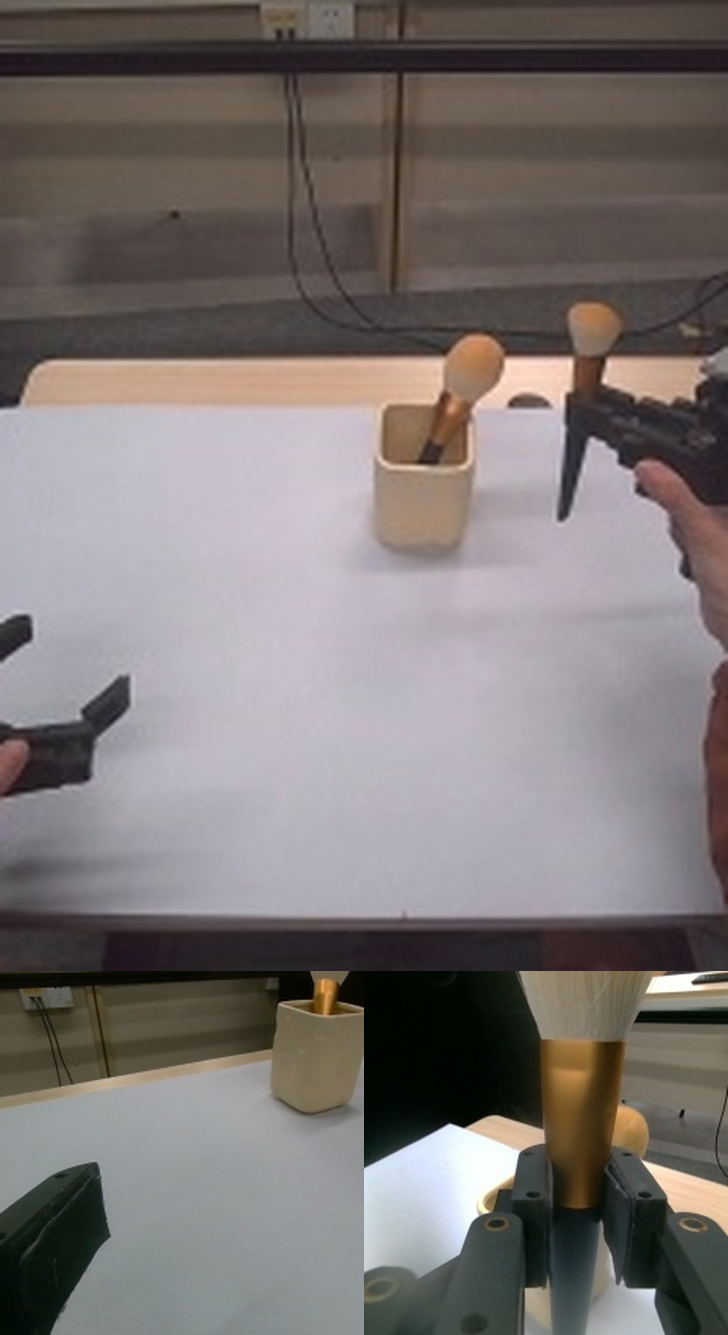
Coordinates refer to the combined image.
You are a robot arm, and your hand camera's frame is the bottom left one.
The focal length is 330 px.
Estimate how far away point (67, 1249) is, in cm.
7.4
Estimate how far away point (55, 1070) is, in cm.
137.2
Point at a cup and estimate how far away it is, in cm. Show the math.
Pixel: (320, 1055)
Edges: (314, 1112), (324, 1016)
Apparent size = √((324 − 314)² + (1112 − 1016)²) = 97 px
True size ≈ 10.1 cm
Depth = focal length × true size / apparent size = 330 × 10.1 / 97 = 34.4 cm
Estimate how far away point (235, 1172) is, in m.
0.287
